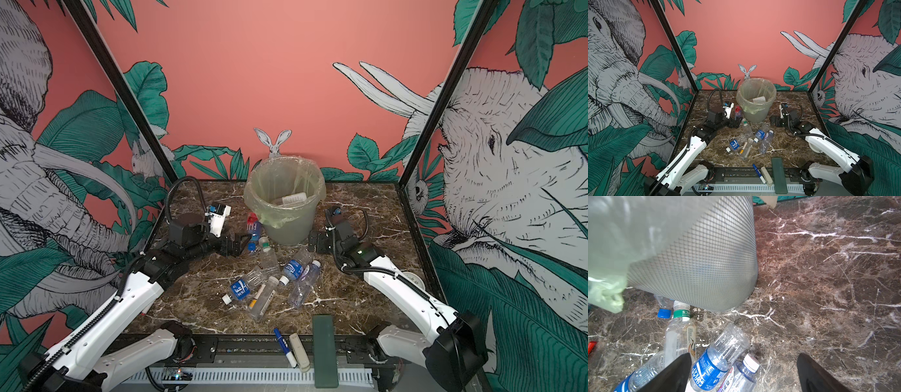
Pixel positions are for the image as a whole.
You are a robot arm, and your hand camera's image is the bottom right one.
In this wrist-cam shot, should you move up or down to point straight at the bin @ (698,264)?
Up
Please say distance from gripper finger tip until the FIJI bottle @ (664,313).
Approximately 11.9 in
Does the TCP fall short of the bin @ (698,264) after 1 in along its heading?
Yes
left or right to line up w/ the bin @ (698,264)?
Left
